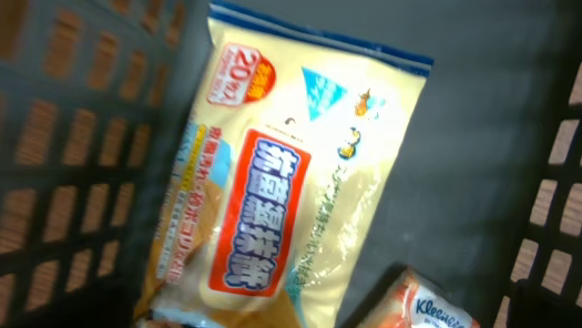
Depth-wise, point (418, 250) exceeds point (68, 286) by 1.4 inches.
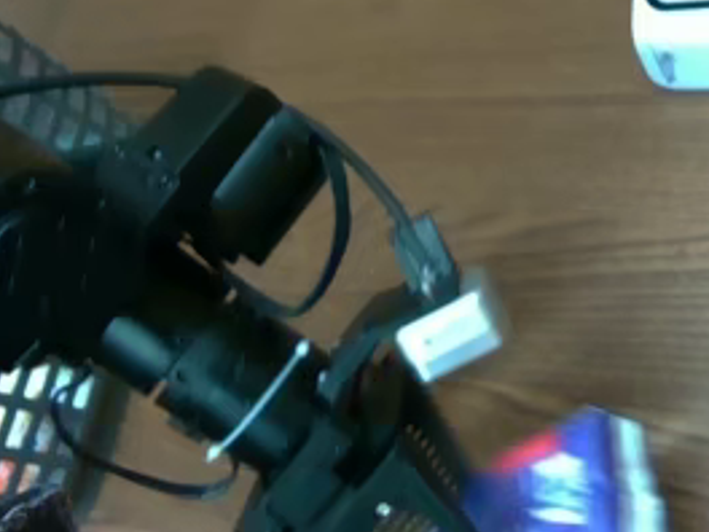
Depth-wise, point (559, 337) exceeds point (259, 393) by 8.1 inches.
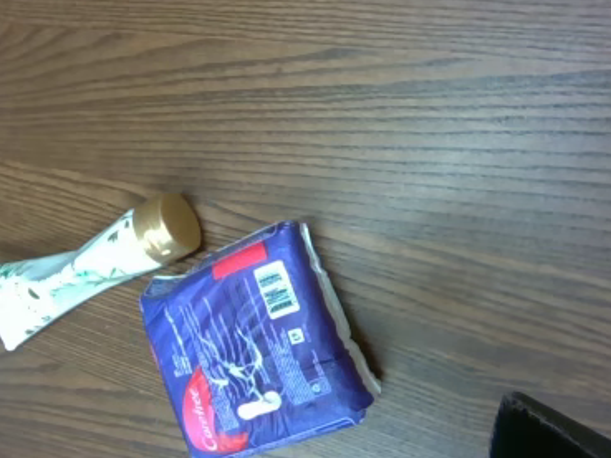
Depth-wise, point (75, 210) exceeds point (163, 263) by 2.4 inches.
